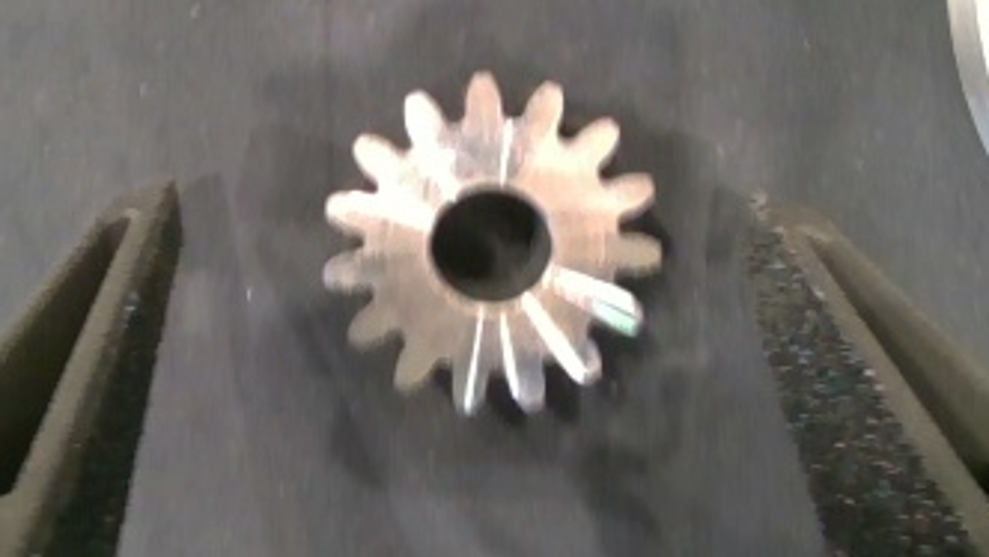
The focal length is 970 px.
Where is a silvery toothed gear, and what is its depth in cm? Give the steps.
Position in the image: (493, 257)
Opposite edges: (361, 242), (656, 242)
Size in pixels = 656 - 361 = 295 px
Real size ~ 3.7 cm
Depth = focal length * real size / size in pixels = 970 * 3.7 / 295 = 12.2 cm
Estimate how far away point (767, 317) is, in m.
0.11
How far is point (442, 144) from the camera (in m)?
0.12
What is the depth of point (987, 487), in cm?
8.4
